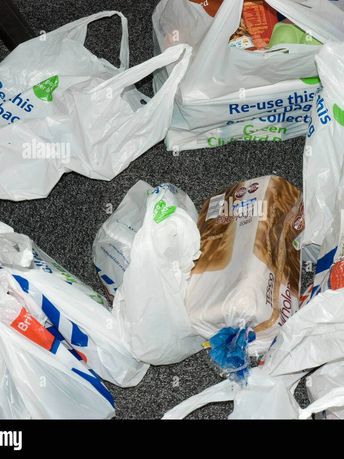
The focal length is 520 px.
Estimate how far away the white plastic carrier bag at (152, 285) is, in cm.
94.3
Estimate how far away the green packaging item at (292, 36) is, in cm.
115.6
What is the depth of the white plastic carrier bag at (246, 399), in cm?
94.2
